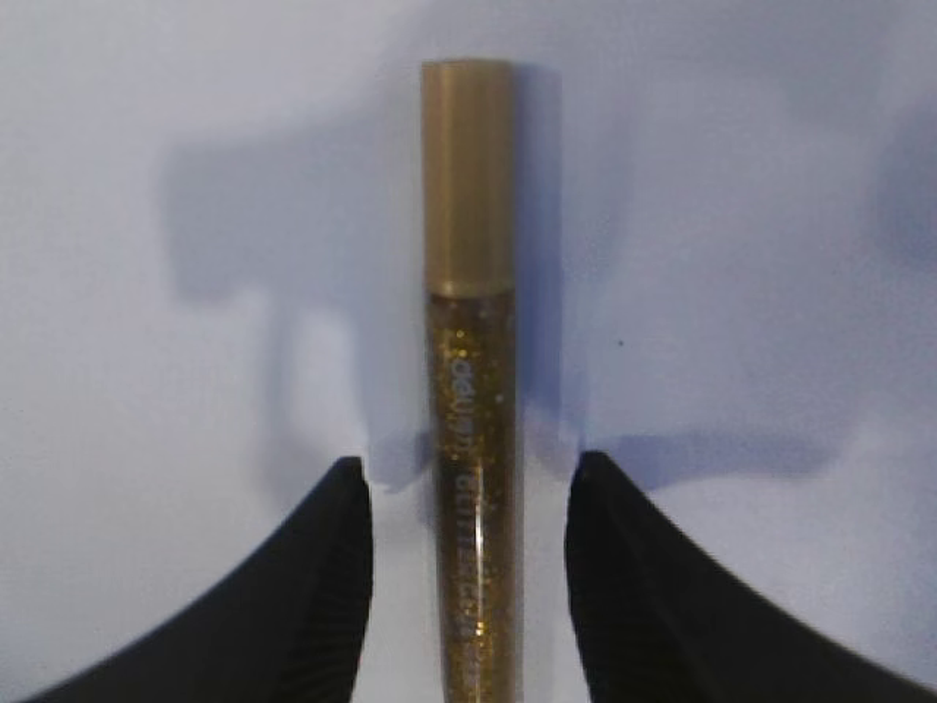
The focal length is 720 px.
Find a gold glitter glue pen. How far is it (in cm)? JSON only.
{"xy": [466, 94], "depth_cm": 9.9}
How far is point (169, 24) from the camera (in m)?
0.111
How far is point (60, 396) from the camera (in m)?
0.141
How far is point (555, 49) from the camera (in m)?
0.103
